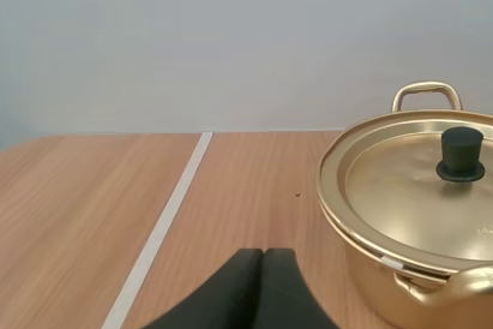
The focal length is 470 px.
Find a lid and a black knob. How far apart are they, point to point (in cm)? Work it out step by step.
Lid: at (442, 193), depth ≈ 25.9 cm
Black knob: at (460, 165), depth ≈ 26.5 cm
Gap across the image ≈ 2.0 cm
Depth gap = 26.5 - 25.9 = 0.6 cm
Total distance = sqrt(gap across the image^2 + depth gap^2) = sqrt(2.0^2 + 0.6^2) = 2.1 cm
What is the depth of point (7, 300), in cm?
30.5
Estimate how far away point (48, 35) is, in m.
0.454
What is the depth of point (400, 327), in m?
0.267
